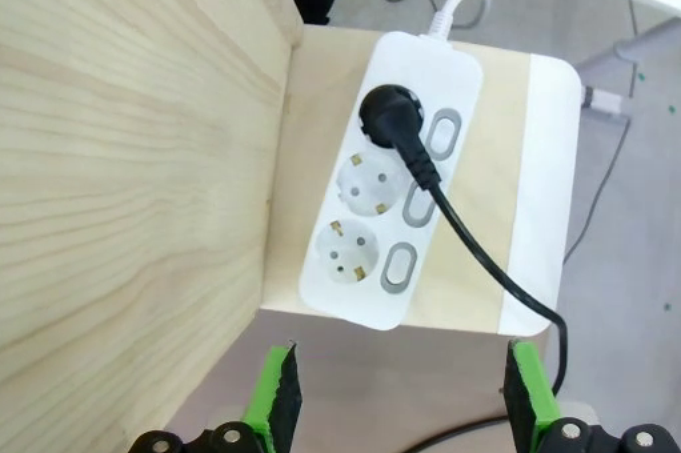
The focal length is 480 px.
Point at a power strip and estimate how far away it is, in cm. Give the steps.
Pixel: (376, 223)
Edges: (343, 318), (437, 38)
Span in pixels = sqrt((437 - 343)^2 + (318 - 38)^2) = 295 px
Physical span ≈ 18.1 cm
Depth = focal length * physical span / span in pixels = 480 * 18.1 / 295 = 29.5 cm
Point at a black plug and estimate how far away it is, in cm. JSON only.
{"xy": [391, 109], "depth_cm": 25.5}
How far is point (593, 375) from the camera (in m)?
1.36
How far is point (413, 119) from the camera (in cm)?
25.7
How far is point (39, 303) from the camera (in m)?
0.08
